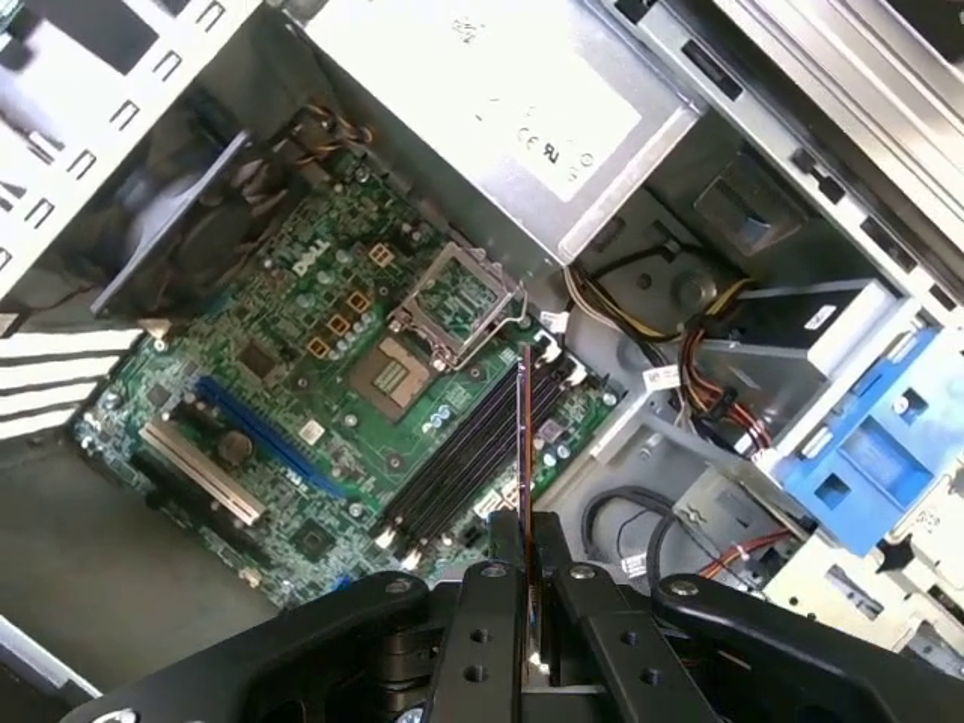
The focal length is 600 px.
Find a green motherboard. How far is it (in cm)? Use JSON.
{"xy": [303, 350], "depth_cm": 36.2}
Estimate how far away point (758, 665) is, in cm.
9.3
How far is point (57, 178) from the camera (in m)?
0.198
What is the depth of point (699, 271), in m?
0.376
